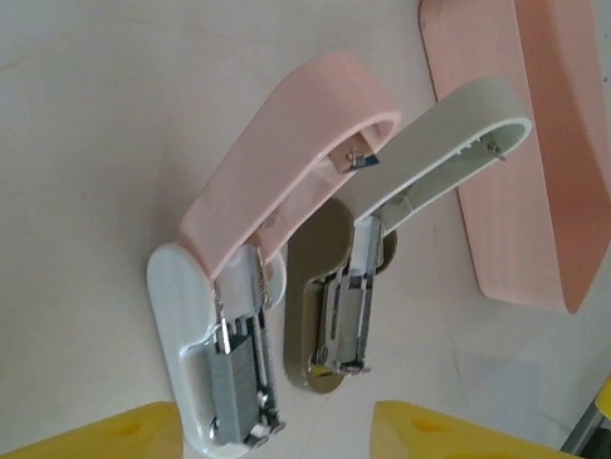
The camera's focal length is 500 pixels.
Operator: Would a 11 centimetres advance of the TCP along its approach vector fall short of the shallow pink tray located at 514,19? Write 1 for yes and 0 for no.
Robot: 1
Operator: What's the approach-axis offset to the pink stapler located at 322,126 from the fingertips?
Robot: 1.3 centimetres.
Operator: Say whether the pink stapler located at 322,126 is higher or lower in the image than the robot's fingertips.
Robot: Higher.
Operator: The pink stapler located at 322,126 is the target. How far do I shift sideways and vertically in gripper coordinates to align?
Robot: 0.7 centimetres to the right and 5.4 centimetres up.
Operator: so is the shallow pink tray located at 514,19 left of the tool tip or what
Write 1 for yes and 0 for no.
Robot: 0
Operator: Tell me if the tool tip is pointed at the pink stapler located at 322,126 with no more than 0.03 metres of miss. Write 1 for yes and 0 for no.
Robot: 0
